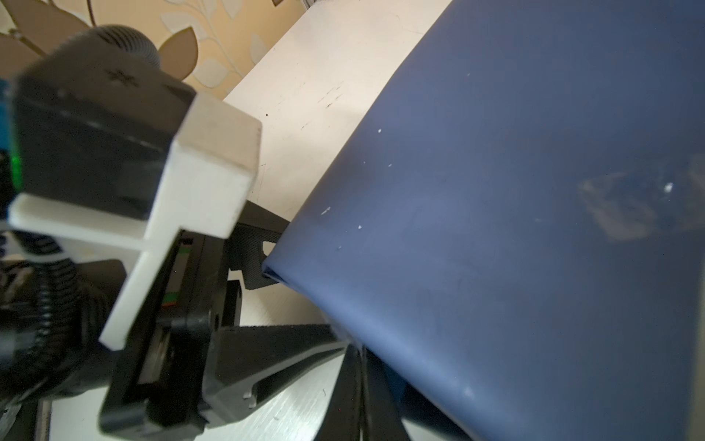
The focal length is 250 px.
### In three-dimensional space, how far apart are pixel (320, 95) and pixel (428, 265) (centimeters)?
31.8 cm.

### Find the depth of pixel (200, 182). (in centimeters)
6.3 cm.

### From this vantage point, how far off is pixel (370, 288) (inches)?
3.4 in.

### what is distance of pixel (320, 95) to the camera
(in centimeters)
34.0 cm.

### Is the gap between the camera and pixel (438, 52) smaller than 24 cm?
Yep.

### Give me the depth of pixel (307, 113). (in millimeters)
330 mm.

